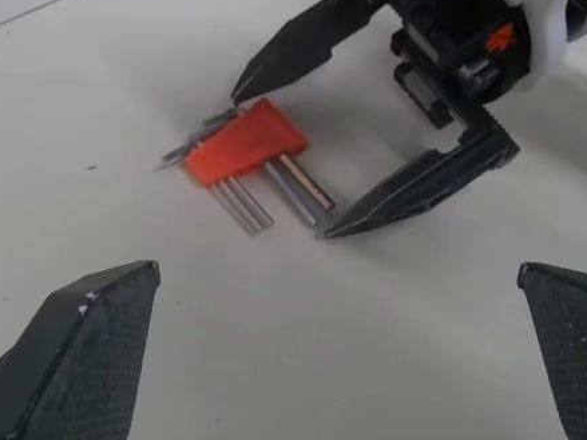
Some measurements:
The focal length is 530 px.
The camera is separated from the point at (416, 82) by 219 millimetres.
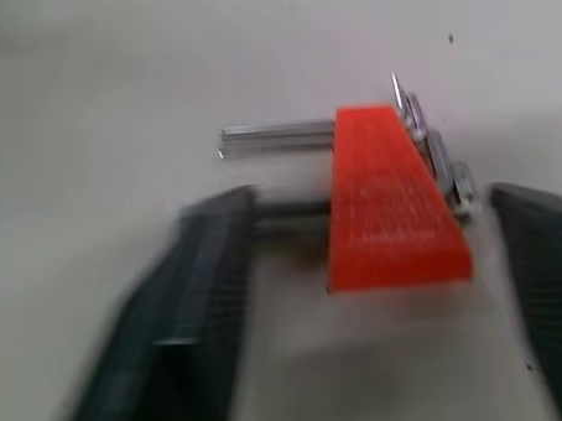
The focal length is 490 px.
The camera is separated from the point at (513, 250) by 86 millimetres.
